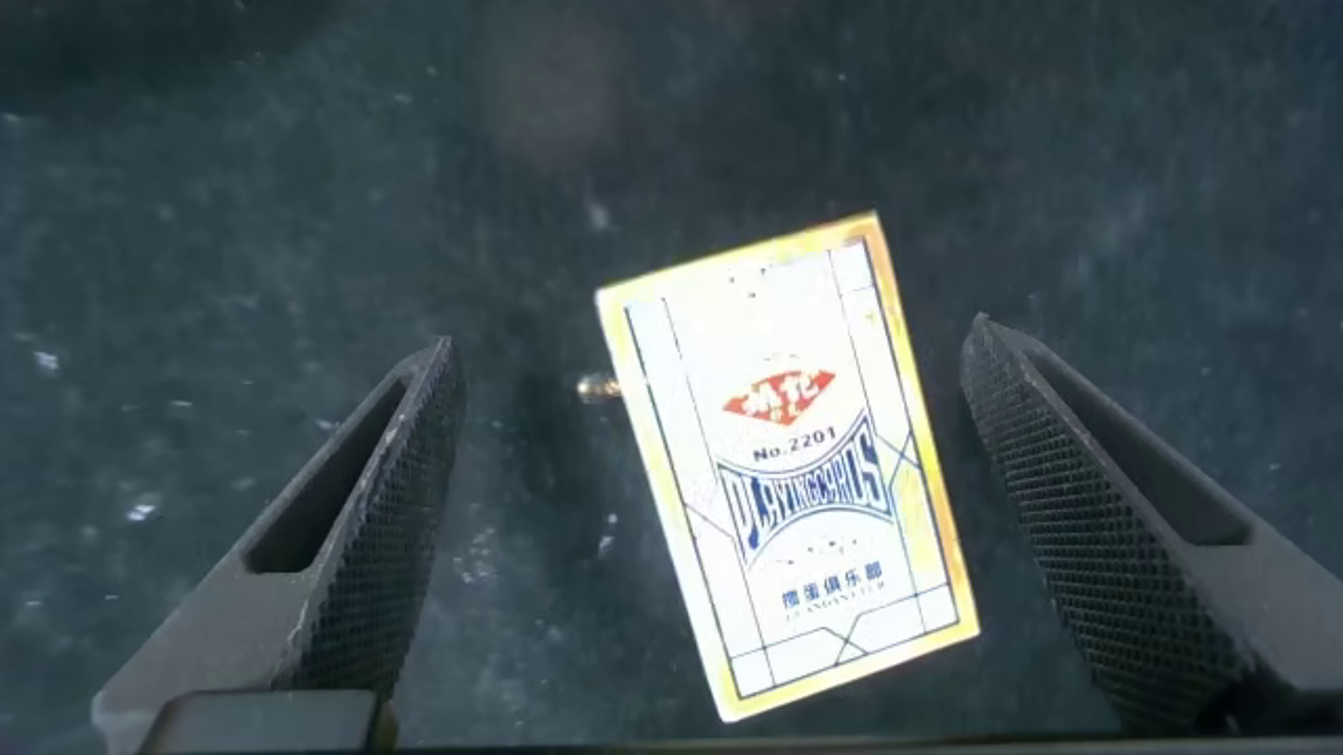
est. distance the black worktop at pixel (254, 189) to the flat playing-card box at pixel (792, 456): 13 cm.
